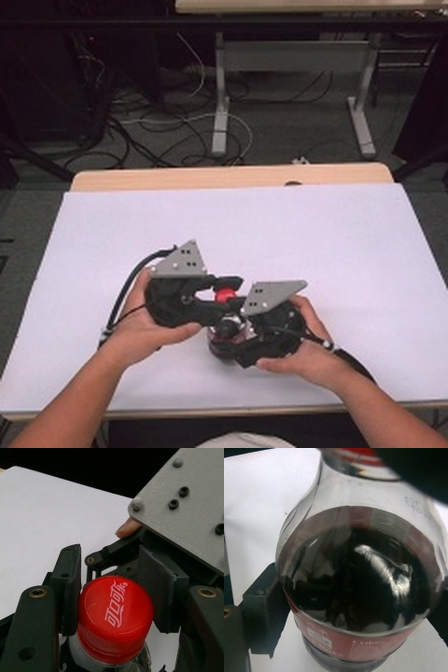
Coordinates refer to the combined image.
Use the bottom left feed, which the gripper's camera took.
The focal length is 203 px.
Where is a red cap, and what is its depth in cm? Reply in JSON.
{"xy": [113, 616], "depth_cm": 8.2}
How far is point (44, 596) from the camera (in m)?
0.07
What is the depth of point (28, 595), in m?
0.07
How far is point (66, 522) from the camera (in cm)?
41.4
